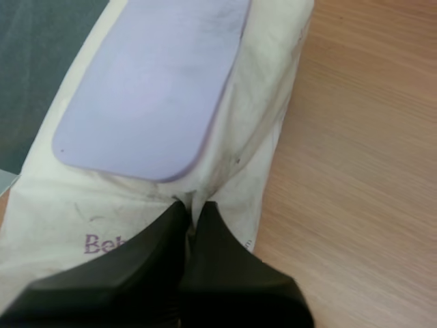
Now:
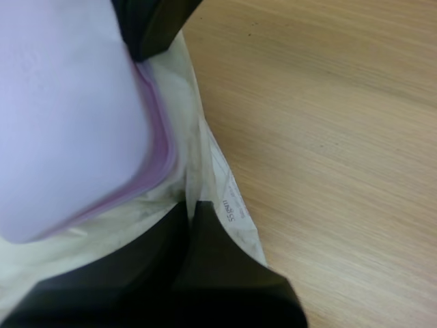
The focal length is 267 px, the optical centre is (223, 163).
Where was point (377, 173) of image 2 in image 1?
[418, 204]
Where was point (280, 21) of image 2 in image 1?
[323, 44]
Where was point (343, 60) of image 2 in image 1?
[386, 86]
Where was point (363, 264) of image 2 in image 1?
[401, 297]
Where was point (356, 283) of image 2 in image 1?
[394, 315]
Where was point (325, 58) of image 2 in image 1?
[367, 83]
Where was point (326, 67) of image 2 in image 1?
[368, 93]
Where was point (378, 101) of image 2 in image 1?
[421, 130]
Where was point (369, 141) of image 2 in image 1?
[411, 170]
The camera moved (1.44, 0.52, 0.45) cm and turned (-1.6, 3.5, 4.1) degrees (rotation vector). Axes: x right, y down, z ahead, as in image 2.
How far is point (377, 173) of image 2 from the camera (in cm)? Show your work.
In image 1: (418, 204)
Lens distortion: small
Without the rotation = (418, 204) rotated by (1.6, -3.5, -4.1) degrees = (396, 182)
Parallax in x = 396 - 377 = 19 px
Pixels from centre = 396 - 223 = 173 px
Depth = (focal length × move right - pixels from centre × move ahead) / parallax = (267 × 1.44 - 173 × 0.45) / 19 = (384.48 - 77.85) / 19 = 306.63 / 19 = 16.1 cm
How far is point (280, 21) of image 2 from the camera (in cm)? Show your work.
In image 1: (323, 44)
Lens distortion: small
Without the rotation = (323, 44) rotated by (1.6, -3.5, -4.1) degrees = (297, 31)
Parallax in x = 297 - 280 = 17 px
Pixels from centre = 297 - 223 = 74 px
Depth = (focal length × move right - pixels from centre × move ahead) / parallax = (267 × 1.44 - 74 × 0.45) / 17 = (384.48 - 33.3) / 17 = 351.18 / 17 = 20.7 cm
